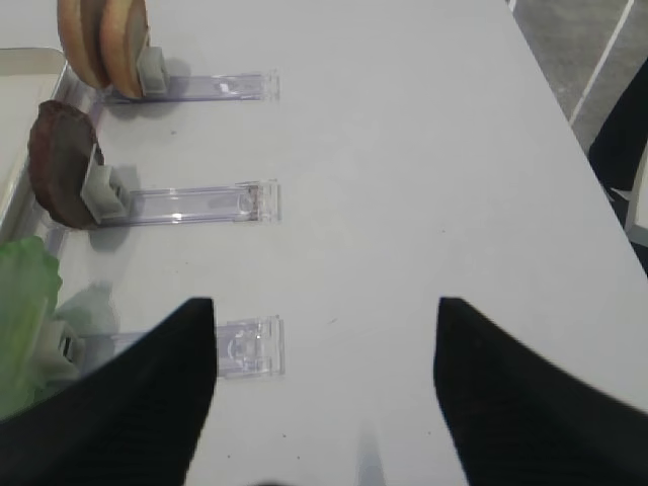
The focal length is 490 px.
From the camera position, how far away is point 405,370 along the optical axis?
0.324 metres

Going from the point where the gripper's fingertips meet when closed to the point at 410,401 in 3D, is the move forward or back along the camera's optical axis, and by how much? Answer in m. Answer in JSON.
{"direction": "forward", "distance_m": 0.189}

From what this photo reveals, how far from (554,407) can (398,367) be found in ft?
0.860

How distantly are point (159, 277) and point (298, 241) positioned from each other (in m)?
0.106

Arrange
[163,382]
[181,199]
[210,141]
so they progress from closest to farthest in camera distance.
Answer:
[163,382], [181,199], [210,141]

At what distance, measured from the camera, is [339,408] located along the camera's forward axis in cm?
30.9

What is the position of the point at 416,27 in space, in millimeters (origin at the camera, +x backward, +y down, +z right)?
(-557, -223, 100)

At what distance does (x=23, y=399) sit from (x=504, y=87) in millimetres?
471

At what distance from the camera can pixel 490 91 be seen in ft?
1.608

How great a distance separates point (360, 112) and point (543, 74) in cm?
19.7

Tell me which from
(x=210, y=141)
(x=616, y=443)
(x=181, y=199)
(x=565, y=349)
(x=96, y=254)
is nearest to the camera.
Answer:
(x=616, y=443)

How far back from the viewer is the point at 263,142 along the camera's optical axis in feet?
1.469

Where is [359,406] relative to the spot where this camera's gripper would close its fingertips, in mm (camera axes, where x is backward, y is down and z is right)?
(-187, 87, 21)

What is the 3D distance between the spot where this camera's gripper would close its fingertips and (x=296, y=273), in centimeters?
24.5

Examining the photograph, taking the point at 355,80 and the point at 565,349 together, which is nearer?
the point at 565,349

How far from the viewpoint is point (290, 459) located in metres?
0.292

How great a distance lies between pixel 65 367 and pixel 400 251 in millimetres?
238

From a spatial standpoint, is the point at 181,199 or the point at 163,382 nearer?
the point at 163,382

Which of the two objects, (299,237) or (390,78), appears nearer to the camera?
(299,237)

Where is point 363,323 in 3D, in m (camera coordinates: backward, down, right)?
(-0.343, 0.067, 0.026)

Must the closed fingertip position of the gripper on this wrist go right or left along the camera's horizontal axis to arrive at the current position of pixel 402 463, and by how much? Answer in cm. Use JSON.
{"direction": "right", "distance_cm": 4.5}

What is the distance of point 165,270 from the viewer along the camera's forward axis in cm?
36.7

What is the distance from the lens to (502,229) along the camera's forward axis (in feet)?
1.284

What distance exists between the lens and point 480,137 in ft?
1.483

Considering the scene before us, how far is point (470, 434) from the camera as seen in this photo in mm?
99

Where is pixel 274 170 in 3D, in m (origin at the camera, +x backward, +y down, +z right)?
(-0.428, -0.049, -0.045)

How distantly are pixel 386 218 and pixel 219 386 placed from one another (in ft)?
0.585
